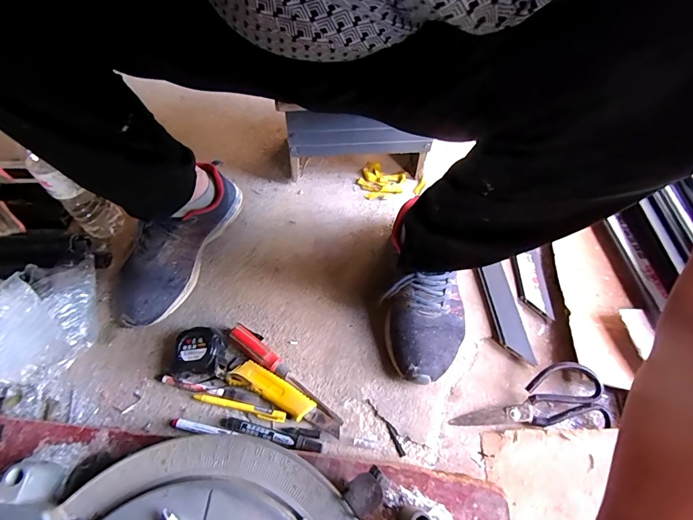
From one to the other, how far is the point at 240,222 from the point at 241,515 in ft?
1.473

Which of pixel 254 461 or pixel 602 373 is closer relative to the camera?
pixel 254 461

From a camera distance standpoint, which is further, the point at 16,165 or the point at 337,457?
the point at 16,165

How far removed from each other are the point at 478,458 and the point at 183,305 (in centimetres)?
47.1

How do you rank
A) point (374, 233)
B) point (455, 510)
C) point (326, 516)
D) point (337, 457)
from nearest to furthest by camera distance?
point (326, 516) < point (455, 510) < point (337, 457) < point (374, 233)

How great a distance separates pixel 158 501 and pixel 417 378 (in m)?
0.317

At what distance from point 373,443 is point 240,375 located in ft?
0.654

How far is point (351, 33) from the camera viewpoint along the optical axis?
0.306 meters

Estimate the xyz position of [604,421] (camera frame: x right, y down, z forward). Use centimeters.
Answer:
(33.8, 21.1, 50.0)

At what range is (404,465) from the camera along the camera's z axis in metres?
0.454

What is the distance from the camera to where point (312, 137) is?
2.076ft

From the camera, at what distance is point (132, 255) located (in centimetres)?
59.2

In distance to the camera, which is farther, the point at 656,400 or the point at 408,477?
the point at 408,477

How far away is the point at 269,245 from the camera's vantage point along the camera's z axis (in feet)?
2.162

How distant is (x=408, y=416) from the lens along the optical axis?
1.671 feet

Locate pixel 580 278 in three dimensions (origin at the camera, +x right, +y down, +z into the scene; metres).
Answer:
(0.381, 0.030, 0.620)

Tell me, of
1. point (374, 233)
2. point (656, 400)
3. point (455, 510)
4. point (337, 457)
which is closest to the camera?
point (656, 400)

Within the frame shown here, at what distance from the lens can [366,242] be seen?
662 mm

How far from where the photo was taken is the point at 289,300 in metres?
0.603

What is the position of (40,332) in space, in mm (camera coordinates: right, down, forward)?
(-391, 92, 487)

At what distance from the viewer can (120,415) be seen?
506 mm

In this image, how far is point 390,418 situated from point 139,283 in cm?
40.5

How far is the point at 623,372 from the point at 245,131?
76.8 cm
